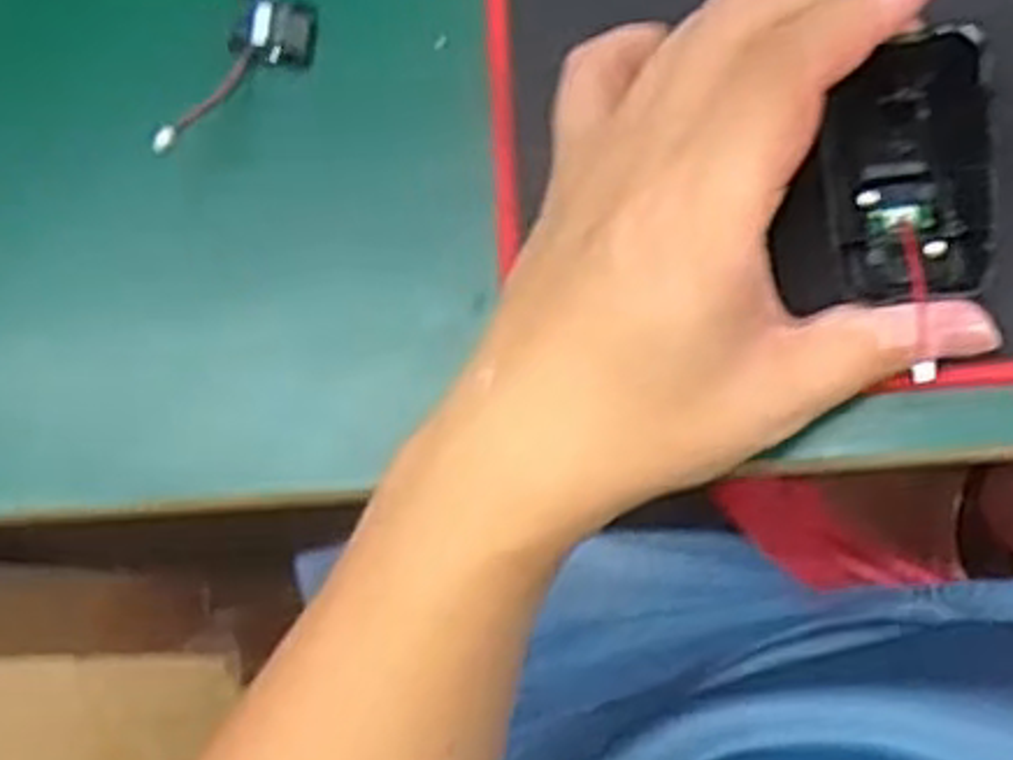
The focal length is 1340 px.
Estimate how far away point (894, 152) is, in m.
0.351
